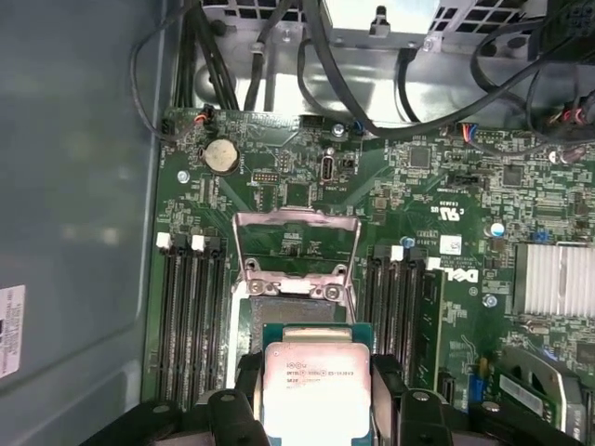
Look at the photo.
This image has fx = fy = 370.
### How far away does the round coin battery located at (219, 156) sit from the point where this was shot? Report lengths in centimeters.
22.5

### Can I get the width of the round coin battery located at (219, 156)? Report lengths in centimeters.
2.2

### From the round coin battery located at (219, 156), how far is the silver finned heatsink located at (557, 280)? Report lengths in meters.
0.216

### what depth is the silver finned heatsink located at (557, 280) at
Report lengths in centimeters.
21.7

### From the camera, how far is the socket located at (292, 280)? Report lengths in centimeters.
21.9

